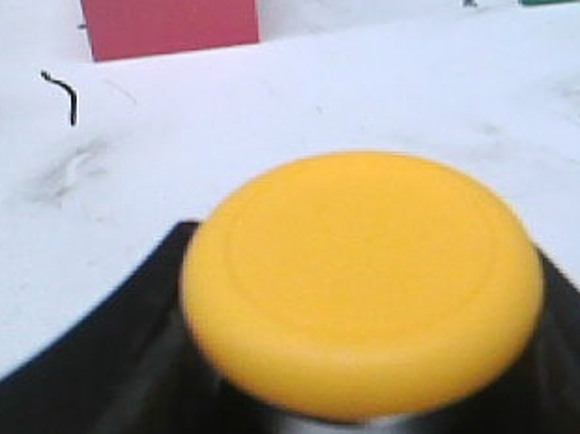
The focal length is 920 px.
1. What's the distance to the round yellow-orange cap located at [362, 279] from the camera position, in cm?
~9.3 centimetres.
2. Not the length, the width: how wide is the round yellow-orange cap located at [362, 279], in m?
~0.037 metres.
